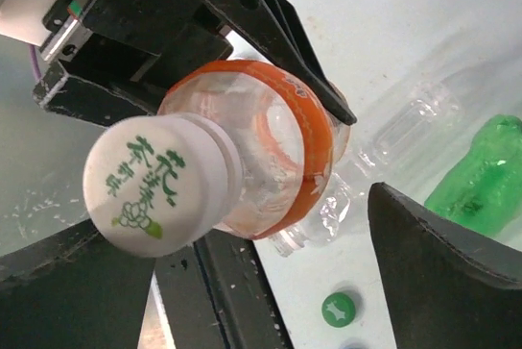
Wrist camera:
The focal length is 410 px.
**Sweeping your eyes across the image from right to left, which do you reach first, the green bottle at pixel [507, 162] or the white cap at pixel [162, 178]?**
the green bottle

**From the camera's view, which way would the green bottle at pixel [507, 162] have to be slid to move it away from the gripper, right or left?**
right

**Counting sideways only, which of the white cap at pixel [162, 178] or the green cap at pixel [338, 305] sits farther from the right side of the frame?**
the white cap

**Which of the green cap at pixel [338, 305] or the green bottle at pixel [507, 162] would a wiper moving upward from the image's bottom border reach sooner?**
the green cap

